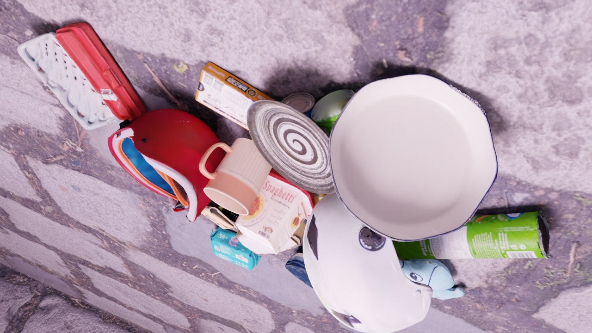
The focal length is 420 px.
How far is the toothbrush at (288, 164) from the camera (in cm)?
75.3
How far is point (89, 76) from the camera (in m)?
0.758
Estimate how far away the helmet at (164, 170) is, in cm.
78.5
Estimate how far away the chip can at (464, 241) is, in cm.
68.7
